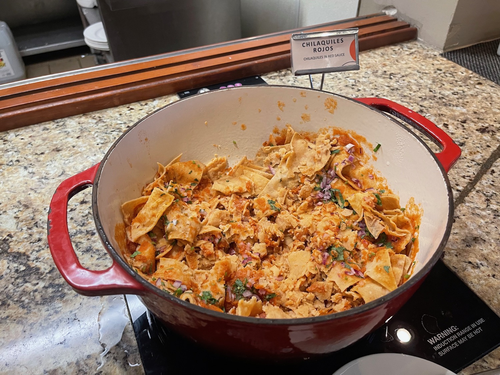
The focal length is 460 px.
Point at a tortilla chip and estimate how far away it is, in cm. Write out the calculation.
Position in the image: (150, 213)
Edge pixels: (132, 240), (165, 192)
Apparent size = √((165 − 132)² + (240 − 192)²) = 58 px
Actual size ≈ 5.7 cm
Distance from the camera = focal length × actual size / apparent size = 460 × 5.7 / 58 = 45.2 cm
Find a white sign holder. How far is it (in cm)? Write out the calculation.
Position in the image: (324, 52)
Edge pixels: (291, 57), (358, 48)
Apparent size = √((358 − 291)² + (57 − 48)²) = 68 px
Actual size ≈ 7.7 cm
Distance from the camera = focal length × actual size / apparent size = 460 × 7.7 / 68 = 52.1 cm
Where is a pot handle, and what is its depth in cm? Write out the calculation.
Position in the image: (67, 251)
Edge pixels: (57, 189), (103, 295)
Apparent size = √((103 − 57)² + (295 − 189)²) = 116 px
Actual size ≈ 8.4 cm
Distance from the camera = focal length × actual size / apparent size = 460 × 8.4 / 116 = 33.3 cm
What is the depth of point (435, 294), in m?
0.43
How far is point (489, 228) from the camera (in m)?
0.49
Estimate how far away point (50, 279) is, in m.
0.45
